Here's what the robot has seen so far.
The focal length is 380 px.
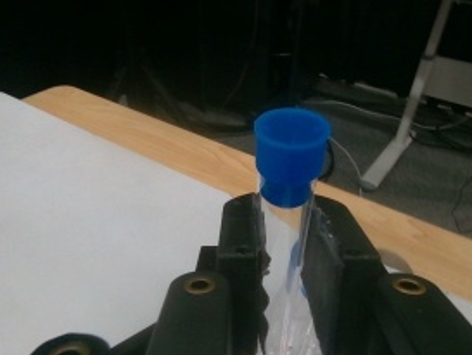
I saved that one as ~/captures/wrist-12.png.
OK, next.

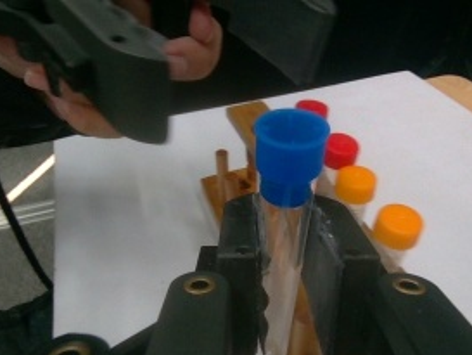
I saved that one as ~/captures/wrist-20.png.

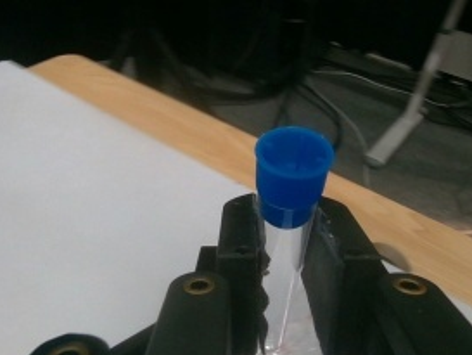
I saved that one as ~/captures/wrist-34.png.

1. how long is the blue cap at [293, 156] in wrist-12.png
Around 1.9 centimeters, longest side.
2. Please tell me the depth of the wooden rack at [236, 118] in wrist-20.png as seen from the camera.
About 31.8 centimeters from the camera.
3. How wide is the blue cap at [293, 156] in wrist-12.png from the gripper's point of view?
It's about 1.2 centimeters across.
